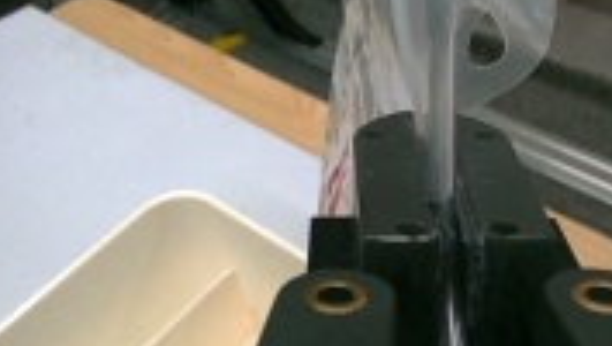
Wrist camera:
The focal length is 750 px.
Measured from the camera, the point at <60, 147> is 54.6 cm away.
In this image, the depth of the point at <226, 29> is roughly 169.8 cm.
The point at <295, 15> has a depth from the camera of 169.2 cm.
The range from the camera to the point at <205, 15> is 174.0 cm.
The estimated depth of the point at <74, 64> from the camera is 61.5 cm.
Along the camera's viewing axis, the point at <198, 129> is 54.2 cm out.
The distance between the lens and the point at <50, 108> is 57.8 cm.
